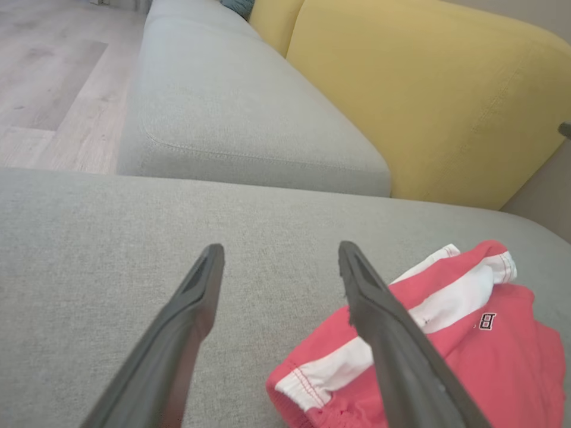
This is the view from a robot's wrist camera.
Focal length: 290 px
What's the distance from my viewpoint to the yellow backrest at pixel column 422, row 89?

roughly 67 centimeters

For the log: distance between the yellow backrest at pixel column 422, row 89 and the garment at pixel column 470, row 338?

roughly 60 centimeters

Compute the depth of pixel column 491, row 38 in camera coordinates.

roughly 56 centimeters

